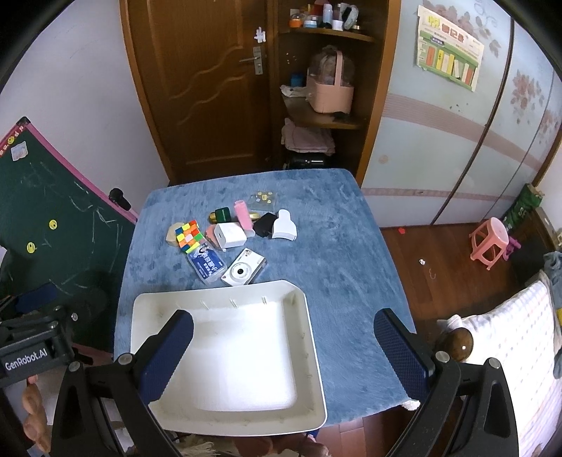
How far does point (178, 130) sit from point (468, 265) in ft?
7.65

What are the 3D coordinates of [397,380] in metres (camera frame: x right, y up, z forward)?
(0.219, -0.256, 0.319)

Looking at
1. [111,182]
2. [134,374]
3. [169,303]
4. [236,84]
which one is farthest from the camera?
[236,84]

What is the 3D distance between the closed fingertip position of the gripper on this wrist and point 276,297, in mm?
276

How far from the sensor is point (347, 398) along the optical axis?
0.31 meters

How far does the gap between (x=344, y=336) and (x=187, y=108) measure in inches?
58.43

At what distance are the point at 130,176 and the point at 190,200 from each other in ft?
2.66

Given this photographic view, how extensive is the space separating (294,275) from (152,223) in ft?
1.39

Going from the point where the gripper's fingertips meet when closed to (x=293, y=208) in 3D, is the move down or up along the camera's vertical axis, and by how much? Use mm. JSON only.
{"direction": "up", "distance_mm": 137}

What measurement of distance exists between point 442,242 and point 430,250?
174mm

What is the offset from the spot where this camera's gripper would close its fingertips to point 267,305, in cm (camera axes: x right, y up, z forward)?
(-3.5, -7.5, 28.3)

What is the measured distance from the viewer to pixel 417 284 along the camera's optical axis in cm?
114.7

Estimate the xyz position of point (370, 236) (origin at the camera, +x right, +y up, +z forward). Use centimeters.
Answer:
(21.0, 3.0, 50.2)

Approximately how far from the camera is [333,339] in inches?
14.76

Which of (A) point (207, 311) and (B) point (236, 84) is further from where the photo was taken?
(B) point (236, 84)

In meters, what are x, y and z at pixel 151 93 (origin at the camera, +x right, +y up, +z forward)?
(-0.854, 0.992, 0.923)

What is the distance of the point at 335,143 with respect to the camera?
3.586ft

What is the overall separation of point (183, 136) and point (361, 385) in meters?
1.64

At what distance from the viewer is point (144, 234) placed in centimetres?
51.1

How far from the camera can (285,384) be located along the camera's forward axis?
1.085 ft

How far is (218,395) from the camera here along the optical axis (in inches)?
12.40

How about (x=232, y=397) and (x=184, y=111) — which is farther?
(x=184, y=111)

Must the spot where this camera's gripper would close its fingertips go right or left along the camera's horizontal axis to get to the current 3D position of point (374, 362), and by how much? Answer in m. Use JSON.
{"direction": "right", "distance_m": 0.169}

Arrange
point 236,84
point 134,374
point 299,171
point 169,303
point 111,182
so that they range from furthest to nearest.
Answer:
point 236,84 > point 111,182 > point 299,171 > point 169,303 > point 134,374

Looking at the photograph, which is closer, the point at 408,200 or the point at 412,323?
the point at 412,323

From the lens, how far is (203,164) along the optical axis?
149.1cm

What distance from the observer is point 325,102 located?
776mm
